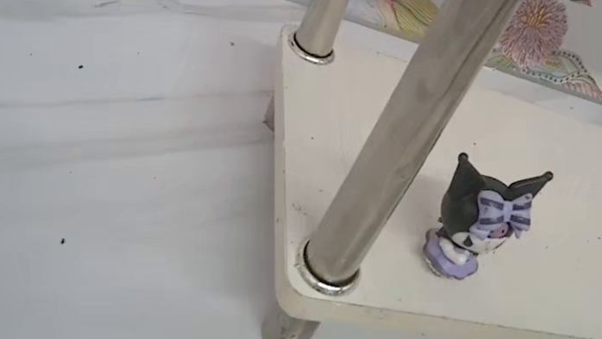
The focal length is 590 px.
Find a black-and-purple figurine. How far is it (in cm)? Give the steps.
Location: (483, 206)
Opposite edges: (441, 201), (520, 234)
Apparent size = √((520 − 441)² + (234 − 201)²) = 86 px
Physical size ≈ 4.0 cm
Depth = focal length × physical size ÷ apparent size = 590 × 4.0 ÷ 86 = 27.4 cm
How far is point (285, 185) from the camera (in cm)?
29.2
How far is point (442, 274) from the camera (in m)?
0.292
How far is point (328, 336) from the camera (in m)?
0.323
